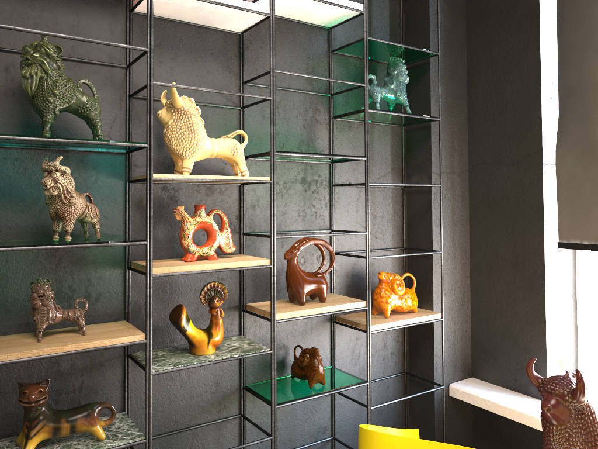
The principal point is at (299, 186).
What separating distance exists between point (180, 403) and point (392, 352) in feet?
3.89

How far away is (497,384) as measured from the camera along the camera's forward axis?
2706 mm

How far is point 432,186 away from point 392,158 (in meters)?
0.31

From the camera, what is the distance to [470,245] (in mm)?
2858

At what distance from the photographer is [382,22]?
280 centimetres

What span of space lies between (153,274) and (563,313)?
2.01 metres

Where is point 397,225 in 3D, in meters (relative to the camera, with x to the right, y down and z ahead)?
(0.54, 0.21, 2.81)

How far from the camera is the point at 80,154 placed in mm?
1927

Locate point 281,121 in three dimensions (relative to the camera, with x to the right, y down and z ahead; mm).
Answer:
(-81, -305, 2421)

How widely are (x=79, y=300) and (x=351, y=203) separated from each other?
1.37m

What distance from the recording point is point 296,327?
7.99 ft

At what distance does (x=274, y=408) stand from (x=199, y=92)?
4.35 ft

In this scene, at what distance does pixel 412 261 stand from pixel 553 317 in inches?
28.9

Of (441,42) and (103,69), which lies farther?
(441,42)

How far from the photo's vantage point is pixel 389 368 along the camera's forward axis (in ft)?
9.03

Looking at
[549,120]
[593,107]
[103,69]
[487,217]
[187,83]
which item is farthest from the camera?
[487,217]

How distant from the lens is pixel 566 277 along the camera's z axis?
2.60 m

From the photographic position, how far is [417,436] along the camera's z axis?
175cm

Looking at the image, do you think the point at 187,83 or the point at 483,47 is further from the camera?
the point at 483,47

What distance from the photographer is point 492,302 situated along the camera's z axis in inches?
108

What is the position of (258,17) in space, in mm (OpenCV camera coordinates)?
(-167, -695, 2125)

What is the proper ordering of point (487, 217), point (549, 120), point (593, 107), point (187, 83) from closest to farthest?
point (187, 83) < point (593, 107) < point (549, 120) < point (487, 217)

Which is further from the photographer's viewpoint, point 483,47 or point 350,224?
point 483,47
